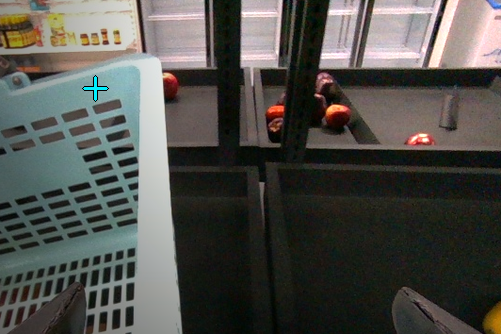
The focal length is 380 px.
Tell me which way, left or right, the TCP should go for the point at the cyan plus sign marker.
Left.
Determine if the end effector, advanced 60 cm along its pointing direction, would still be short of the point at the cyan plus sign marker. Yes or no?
No.
